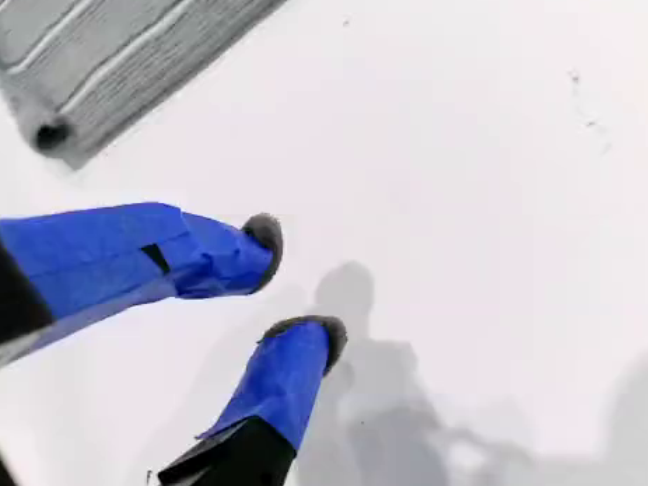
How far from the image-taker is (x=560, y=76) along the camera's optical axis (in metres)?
0.139

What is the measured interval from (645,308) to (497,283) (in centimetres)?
3.2

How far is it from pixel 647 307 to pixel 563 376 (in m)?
0.024

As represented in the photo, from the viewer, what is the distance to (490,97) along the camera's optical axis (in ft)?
0.484

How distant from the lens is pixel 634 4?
0.129 m

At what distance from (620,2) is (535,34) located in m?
0.018

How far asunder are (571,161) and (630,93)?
0.72 inches

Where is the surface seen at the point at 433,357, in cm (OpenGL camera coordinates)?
(2.7, -2.9, -15.6)

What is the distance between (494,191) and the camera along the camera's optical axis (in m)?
0.147

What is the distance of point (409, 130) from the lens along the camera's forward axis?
0.159 metres

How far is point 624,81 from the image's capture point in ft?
0.431

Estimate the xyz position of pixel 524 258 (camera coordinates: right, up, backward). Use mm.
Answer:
(46, -4, -144)

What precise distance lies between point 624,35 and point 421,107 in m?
0.048

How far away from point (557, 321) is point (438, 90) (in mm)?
62

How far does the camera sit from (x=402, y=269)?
0.524 ft

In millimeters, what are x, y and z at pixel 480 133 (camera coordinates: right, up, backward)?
(37, 26, -149)

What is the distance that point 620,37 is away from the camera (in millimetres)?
131

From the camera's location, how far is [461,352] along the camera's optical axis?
0.498 feet
